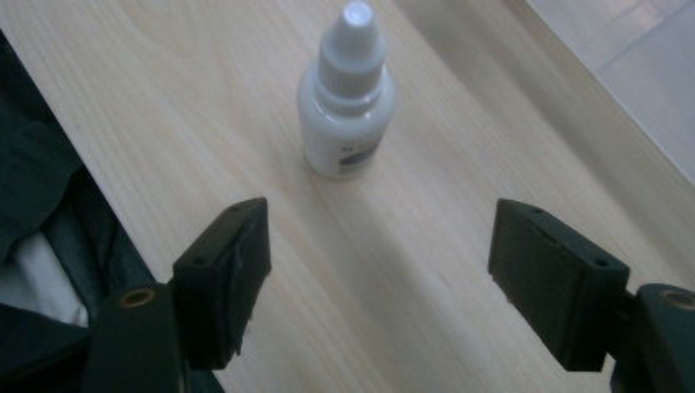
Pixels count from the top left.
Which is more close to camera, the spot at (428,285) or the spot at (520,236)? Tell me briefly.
That's the spot at (520,236).
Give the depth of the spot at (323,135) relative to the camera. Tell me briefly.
Its depth is about 11.1 cm.
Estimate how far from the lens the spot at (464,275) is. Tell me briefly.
Looks like 15.0 cm.
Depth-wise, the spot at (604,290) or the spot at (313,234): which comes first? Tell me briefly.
Going with the spot at (604,290).
